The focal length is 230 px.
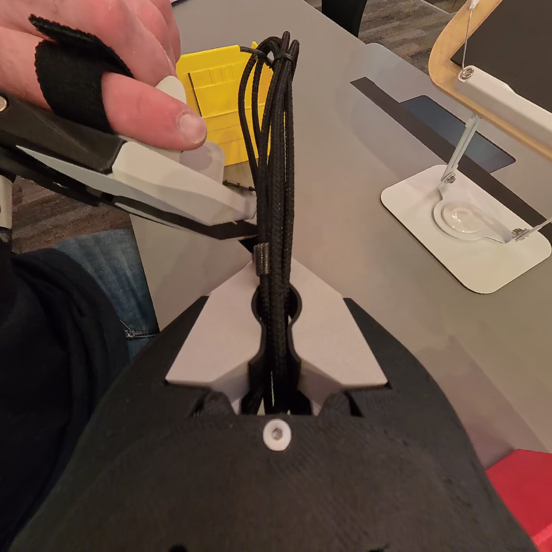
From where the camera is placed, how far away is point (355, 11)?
33.75 inches

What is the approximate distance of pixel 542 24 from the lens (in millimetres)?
222

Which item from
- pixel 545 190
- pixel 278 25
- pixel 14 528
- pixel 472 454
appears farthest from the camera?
pixel 278 25

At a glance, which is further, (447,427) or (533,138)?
(533,138)

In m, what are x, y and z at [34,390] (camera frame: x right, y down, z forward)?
(-0.246, 0.117, 0.236)

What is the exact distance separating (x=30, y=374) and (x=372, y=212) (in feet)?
1.620

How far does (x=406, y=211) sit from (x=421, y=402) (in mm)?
404

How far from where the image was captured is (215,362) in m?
0.069

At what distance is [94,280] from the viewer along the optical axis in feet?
1.197

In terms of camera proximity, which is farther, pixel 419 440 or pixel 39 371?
pixel 39 371

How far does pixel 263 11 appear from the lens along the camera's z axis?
2.559 feet

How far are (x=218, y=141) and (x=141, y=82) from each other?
357 mm

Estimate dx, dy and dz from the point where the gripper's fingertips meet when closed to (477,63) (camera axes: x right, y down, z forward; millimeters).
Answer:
(219, -217, 100)

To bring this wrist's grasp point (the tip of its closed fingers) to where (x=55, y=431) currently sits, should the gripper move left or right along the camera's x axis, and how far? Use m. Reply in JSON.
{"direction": "left", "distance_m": 0.235}

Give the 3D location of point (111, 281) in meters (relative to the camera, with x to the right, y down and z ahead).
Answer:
(-0.268, 0.009, 0.378)

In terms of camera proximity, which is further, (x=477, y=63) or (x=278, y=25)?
(x=278, y=25)

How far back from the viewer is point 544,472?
199 mm

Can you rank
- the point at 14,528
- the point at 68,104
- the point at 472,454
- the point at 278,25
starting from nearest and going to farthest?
1. the point at 472,454
2. the point at 68,104
3. the point at 14,528
4. the point at 278,25

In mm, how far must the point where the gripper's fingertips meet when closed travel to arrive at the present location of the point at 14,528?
362

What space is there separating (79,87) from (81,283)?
358 mm

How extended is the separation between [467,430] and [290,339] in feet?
1.041

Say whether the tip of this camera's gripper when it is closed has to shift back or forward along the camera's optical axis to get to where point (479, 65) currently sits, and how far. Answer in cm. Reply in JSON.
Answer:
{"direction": "forward", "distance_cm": 9.8}

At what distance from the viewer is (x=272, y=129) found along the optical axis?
4.01 inches

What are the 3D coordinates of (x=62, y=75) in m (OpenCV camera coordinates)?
(-0.075, -0.071, 0.082)

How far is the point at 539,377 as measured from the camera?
0.280m

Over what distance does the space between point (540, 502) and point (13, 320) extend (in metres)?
0.504

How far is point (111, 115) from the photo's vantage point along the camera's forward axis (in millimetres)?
88
